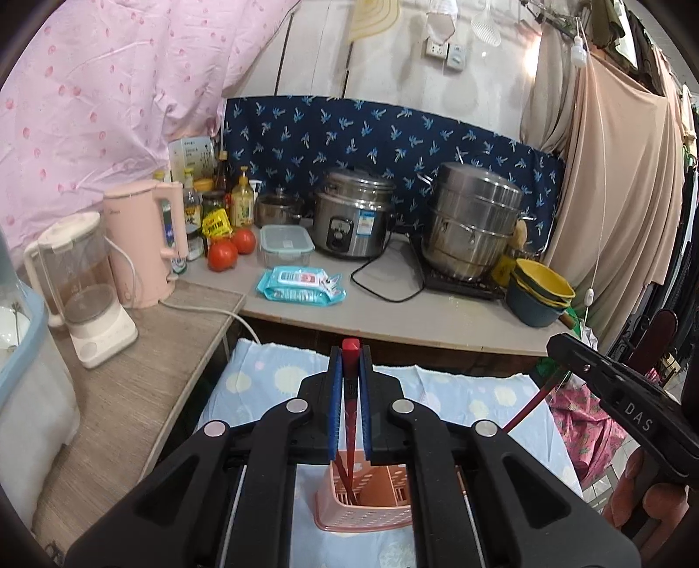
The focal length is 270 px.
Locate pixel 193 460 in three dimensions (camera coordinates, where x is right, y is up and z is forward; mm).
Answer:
(-40, -45, 49)

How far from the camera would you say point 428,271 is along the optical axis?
2.545 feet

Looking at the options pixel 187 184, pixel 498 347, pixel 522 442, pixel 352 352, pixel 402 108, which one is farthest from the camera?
pixel 402 108

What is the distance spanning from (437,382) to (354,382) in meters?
0.440

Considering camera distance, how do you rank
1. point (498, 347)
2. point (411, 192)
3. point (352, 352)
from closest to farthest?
point (352, 352) < point (498, 347) < point (411, 192)

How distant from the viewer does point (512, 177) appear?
0.909 m

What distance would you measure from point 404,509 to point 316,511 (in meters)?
0.146

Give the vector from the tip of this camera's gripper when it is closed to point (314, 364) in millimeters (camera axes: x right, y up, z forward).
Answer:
(-66, -116, 351)

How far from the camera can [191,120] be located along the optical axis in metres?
0.696

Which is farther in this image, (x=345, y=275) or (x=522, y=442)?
(x=345, y=275)

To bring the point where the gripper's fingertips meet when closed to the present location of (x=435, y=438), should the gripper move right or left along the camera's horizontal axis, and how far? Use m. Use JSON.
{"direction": "right", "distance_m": 0.022}

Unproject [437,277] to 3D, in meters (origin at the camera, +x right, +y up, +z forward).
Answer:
(0.254, 0.018, 0.757)

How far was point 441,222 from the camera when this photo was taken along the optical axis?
71.9 cm

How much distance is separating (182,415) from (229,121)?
1.049 meters

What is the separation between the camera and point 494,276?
89.0 cm

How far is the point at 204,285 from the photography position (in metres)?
0.553

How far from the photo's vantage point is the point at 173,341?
15.55 inches

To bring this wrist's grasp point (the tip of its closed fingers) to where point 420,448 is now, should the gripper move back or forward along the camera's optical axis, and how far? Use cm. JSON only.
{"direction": "back", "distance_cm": 7.5}

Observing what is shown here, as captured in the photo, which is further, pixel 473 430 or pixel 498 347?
pixel 498 347

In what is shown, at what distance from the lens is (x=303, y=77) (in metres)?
0.856

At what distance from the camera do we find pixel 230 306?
20.06 inches

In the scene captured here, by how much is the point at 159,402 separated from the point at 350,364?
354mm

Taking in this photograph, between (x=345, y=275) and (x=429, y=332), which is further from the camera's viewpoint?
(x=345, y=275)

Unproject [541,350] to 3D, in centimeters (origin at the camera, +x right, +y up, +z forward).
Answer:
(53.7, -18.8, 59.9)

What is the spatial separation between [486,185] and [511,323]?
40.4cm

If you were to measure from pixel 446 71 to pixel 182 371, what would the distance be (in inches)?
51.37

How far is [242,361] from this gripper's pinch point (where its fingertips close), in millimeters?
390
